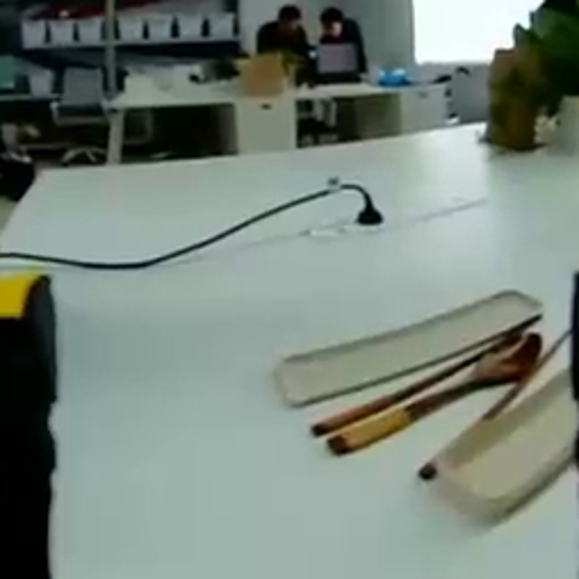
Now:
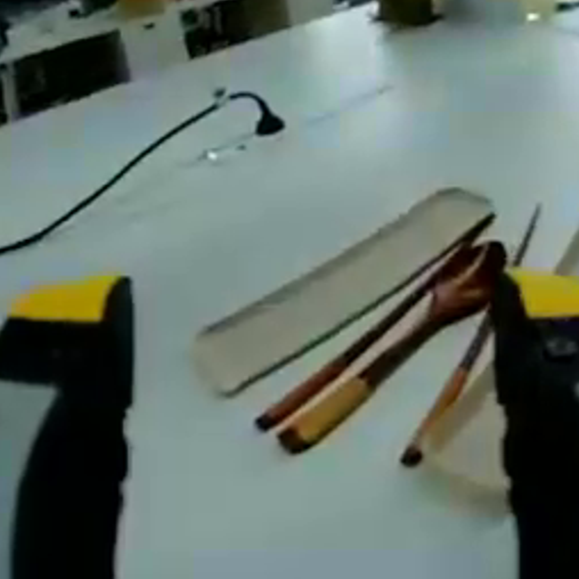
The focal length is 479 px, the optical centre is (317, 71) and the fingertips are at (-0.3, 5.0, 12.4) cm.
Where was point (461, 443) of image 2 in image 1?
[477, 463]
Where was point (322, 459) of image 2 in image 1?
[360, 463]
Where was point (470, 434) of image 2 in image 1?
[488, 457]
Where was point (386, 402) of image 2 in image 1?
[420, 431]
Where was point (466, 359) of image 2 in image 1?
[490, 411]
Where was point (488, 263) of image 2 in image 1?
[527, 347]
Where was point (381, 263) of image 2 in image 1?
[441, 336]
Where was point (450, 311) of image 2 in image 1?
[487, 378]
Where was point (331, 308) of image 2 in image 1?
[393, 361]
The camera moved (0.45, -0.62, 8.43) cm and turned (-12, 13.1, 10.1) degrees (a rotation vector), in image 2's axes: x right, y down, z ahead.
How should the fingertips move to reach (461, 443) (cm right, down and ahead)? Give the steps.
Same point in image 1: (477, 463)
Lens distortion: too large to triangulate
Depth by eye ≈ 16.4 cm
Right of the camera ≈ 6.7 cm
Down from the camera ≈ 17.3 cm
From the fingertips = (right, down, depth) − fingertips = (6.7, 17.3, 16.4) − (-0.3, 5.0, 12.4) = (7.0, 12.3, 4.0) cm
Between the fingers? no
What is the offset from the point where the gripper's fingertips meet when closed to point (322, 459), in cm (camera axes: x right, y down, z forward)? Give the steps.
Same point in image 1: (360, 463)
Lens distortion: large, but it mostly cancels out here
With the camera's turn undone = (360, 463) rotated by (12, -13.1, -10.1) degrees = (303, 314)
Shift in y = 314 − 459 = -145 px
Pixels from centre = 314 − 71 = 243 px
Depth = (focal length × move down − pixels from centre × move ahead) / shift = (479 × (-0.62) − 243 × 8.43) / (-145) = (-296.98 − 2048.49) / (-145) = -2345.47 / (-145) = 16.2 cm
Right of the camera ≈ 0.2 cm
Down from the camera ≈ 17.4 cm
From the fingertips = (right, down, depth) − fingertips = (0.2, 17.4, 16.2) − (-0.3, 5.0, 12.4) = (0.5, 12.4, 3.8) cm
Between the fingers? no
